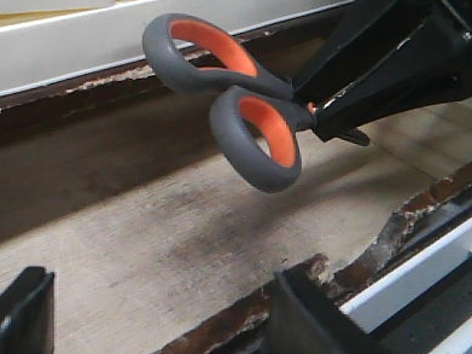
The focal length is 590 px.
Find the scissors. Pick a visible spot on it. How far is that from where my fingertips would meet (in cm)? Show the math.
Where the fingertips would meet: at (164, 310), depth ≈ 11.6 cm
Scissors: at (257, 98), depth ≈ 23.2 cm
Ahead = object depth - fingertip depth = 23.2 - 11.6 = 11.6 cm
Right of the fingertips ≈ 3.6 cm
Down from the fingertips ≈ -5.0 cm
Total distance = √(ahead² + right² + down²) = √(11.6² + 3.6² + (-5.0)²) = 13.1 cm
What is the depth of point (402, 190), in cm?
34.5
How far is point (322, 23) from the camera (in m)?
0.334
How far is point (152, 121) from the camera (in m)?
0.398
